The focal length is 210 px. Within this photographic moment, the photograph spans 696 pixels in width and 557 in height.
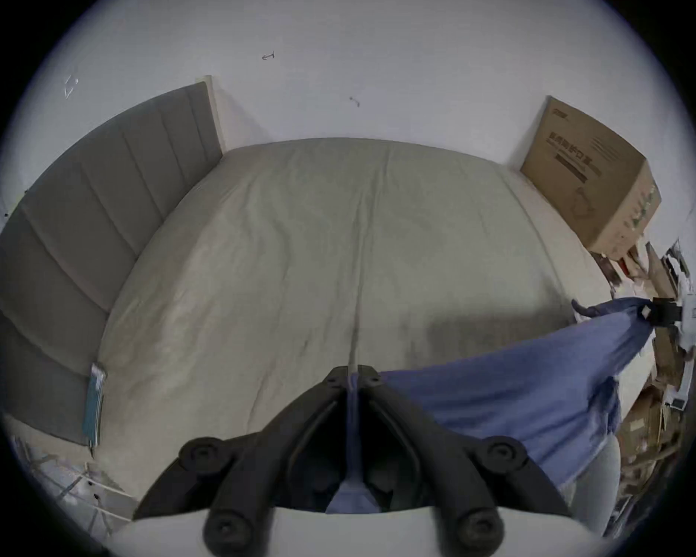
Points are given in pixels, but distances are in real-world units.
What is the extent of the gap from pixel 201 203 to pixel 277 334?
0.48m

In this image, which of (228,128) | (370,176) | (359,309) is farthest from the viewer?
(228,128)

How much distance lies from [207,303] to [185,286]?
75 millimetres

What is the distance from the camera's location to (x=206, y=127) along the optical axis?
560 mm

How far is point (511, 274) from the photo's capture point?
1.161ft

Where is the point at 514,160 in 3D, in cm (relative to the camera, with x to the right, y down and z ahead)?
(88.1, -63.4, 77.7)

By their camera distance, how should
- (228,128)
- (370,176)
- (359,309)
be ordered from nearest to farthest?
(359,309) < (370,176) < (228,128)

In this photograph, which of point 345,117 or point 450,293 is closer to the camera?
point 450,293

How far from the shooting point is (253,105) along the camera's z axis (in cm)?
62.9

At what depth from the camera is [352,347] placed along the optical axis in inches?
10.72

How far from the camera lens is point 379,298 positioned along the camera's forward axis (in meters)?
0.32

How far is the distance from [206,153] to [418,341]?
0.92 metres

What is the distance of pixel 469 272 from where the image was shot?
0.35 m

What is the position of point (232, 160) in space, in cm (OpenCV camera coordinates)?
(-45.3, -46.2, 66.7)

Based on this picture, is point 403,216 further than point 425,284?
Yes

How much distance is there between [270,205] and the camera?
45.6 cm

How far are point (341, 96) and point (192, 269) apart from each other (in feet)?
2.66

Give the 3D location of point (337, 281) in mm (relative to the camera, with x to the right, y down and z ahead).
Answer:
(-17, 5, 334)

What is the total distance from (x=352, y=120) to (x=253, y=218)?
63.9 centimetres

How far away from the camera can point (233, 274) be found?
1.110 feet

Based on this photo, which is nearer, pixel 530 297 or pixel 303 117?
pixel 530 297

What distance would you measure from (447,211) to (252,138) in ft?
2.83

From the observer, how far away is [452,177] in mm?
588
